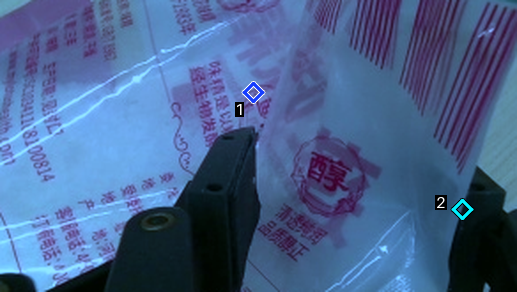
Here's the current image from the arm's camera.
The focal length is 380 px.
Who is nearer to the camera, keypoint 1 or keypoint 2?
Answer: Keypoint 2.
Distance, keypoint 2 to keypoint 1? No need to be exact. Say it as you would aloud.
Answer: Eight centimetres.
